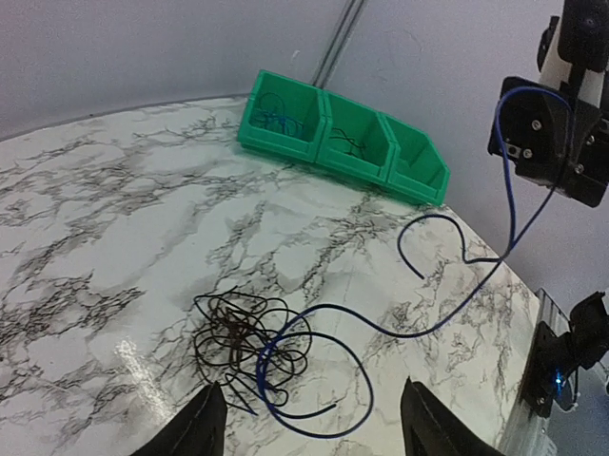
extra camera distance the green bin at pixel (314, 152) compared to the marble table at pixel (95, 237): 18.5 centimeters.
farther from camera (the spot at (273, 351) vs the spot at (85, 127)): The spot at (85, 127).
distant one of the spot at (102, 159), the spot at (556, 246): The spot at (556, 246).
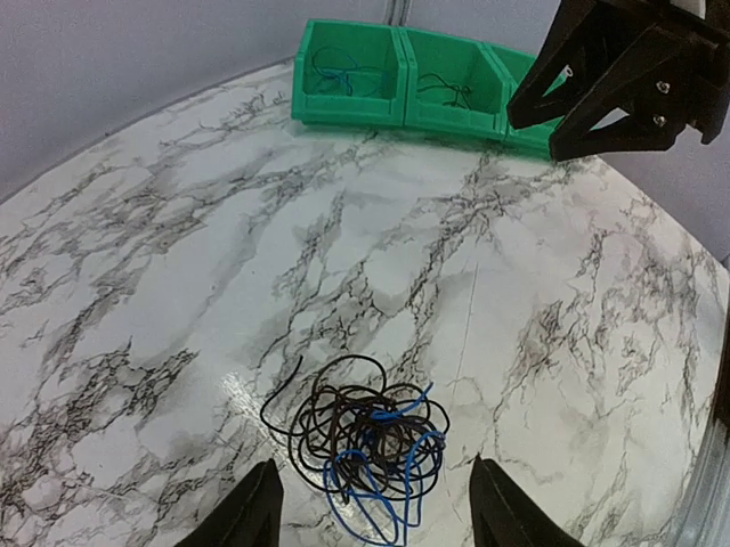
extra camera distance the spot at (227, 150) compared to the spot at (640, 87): 25.4 centimeters.
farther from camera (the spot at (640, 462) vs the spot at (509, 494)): The spot at (640, 462).
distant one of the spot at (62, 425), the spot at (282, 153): The spot at (282, 153).
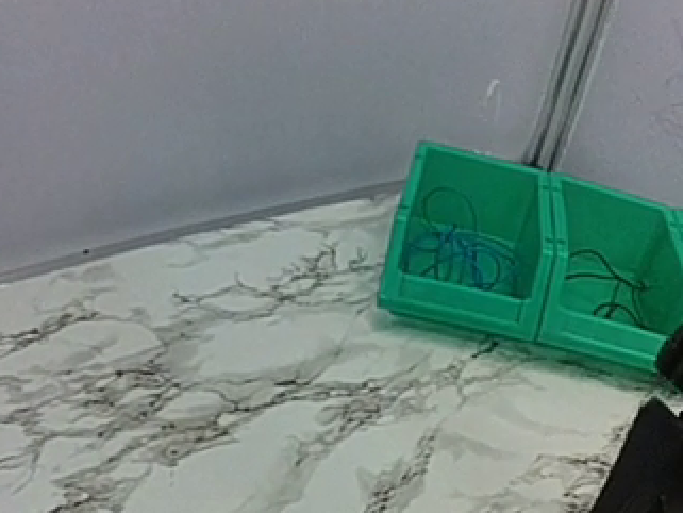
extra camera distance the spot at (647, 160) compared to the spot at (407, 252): 17.7 centimeters.
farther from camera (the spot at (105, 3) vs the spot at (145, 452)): The spot at (105, 3).
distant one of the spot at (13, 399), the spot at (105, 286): The spot at (105, 286).
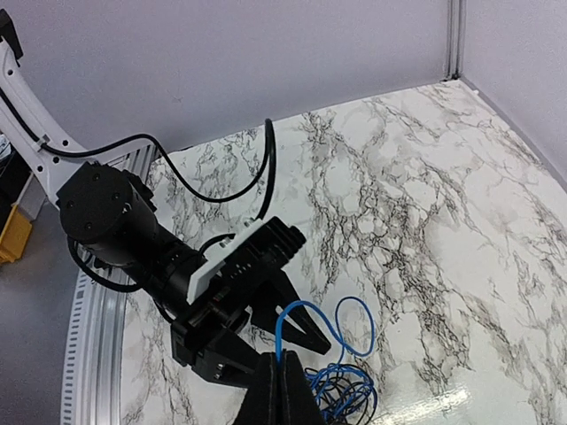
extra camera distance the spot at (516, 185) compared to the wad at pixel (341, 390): 9.1 centimeters.
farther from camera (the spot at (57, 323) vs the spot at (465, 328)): The spot at (57, 323).
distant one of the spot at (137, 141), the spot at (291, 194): The spot at (137, 141).
